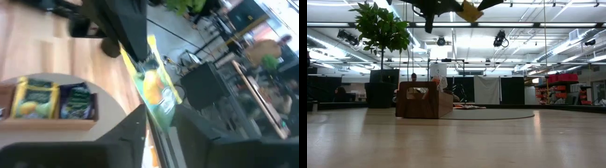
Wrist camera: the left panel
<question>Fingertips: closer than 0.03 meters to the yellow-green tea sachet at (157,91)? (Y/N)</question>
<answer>Y</answer>
